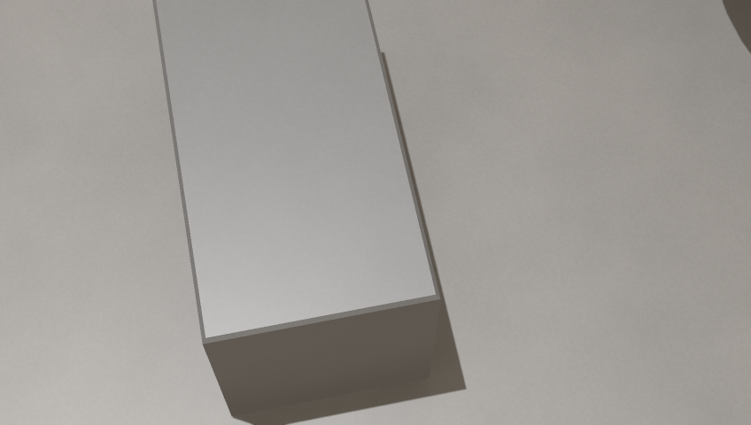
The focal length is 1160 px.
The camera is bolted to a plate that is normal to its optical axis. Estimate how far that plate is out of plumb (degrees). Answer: About 65 deg.
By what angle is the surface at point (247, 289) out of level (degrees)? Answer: About 0 deg.
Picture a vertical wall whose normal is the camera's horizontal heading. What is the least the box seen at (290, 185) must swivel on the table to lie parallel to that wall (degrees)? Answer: About 79 deg.
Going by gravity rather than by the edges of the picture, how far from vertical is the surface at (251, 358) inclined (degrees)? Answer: About 0 deg.
